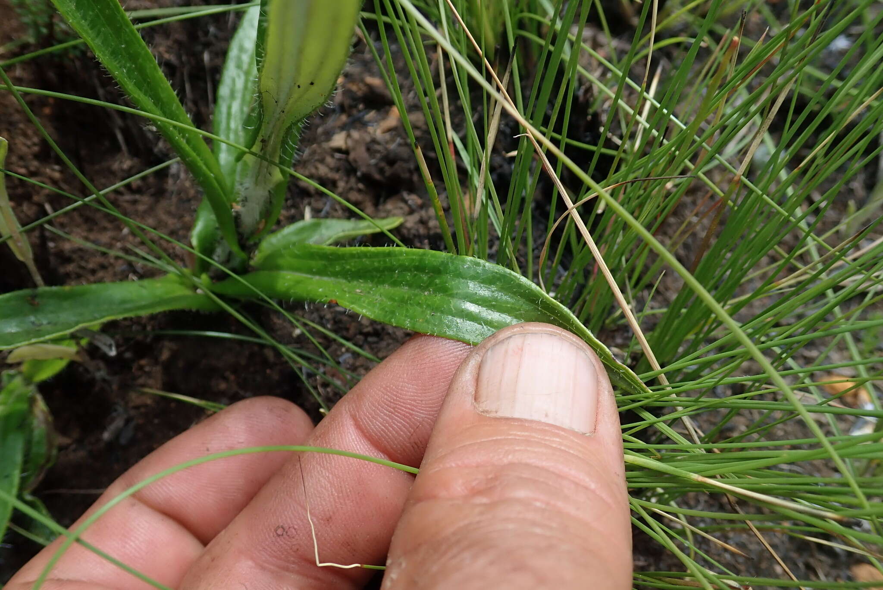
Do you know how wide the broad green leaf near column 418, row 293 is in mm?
About 11 mm.
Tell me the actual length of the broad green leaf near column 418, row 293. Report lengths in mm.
That's around 58 mm.
